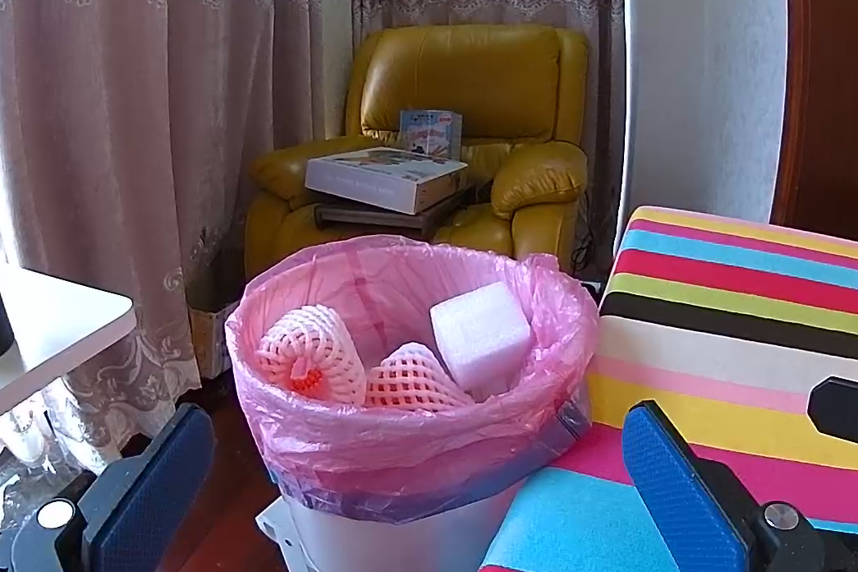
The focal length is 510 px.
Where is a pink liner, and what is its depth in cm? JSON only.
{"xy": [412, 433], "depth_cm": 23.0}
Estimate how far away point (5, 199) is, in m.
0.650
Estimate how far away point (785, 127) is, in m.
0.754
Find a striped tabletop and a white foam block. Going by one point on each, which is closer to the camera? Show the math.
Striped tabletop: at (741, 351), depth ≈ 31.7 cm
White foam block: at (483, 335), depth ≈ 34.9 cm
Compare the depths: 31.7 < 34.9
Closer to the camera: striped tabletop
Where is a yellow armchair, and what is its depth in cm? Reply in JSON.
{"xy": [494, 86], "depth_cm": 158.8}
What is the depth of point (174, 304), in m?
1.141
